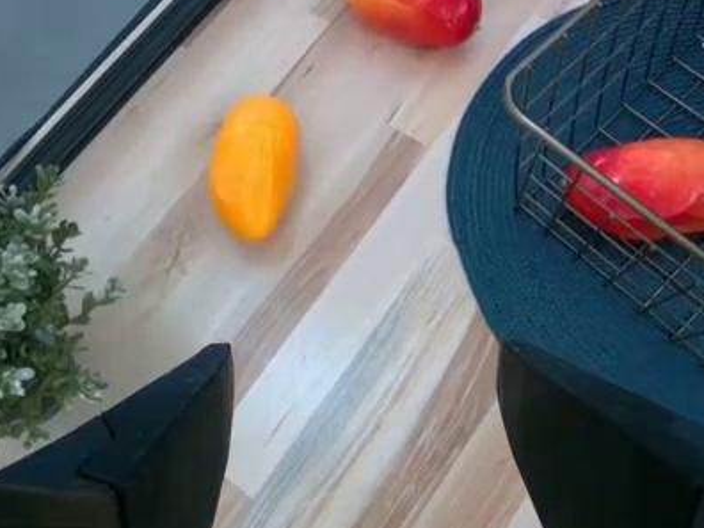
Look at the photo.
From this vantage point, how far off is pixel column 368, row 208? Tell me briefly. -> The estimated depth of pixel column 368, row 208 from the camera is 42.0 centimeters.
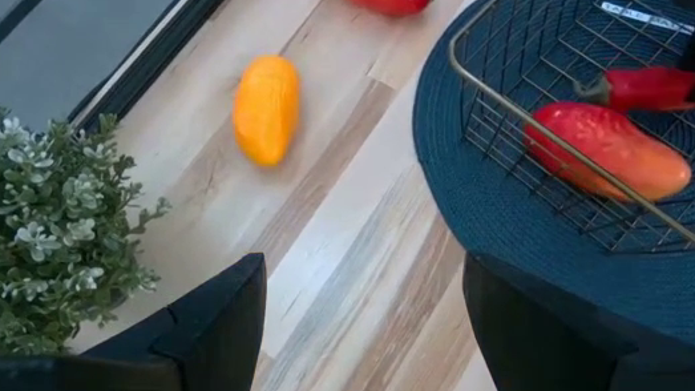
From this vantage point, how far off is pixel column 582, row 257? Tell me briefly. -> The estimated depth of pixel column 582, row 257 from the camera is 36.9 centimeters.
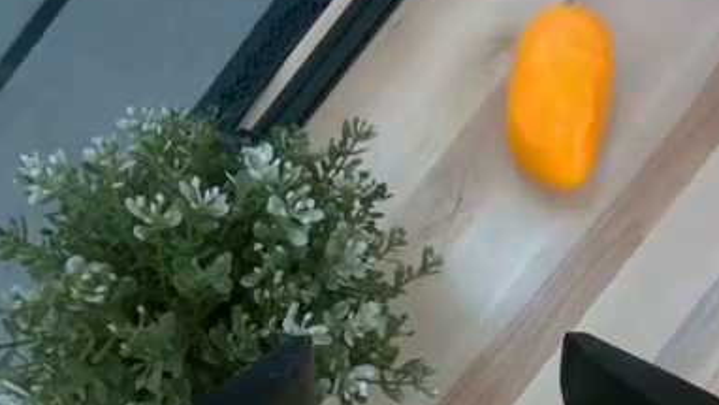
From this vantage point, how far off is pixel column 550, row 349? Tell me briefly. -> The estimated depth of pixel column 550, row 349 from the camera is 35.0 centimeters.
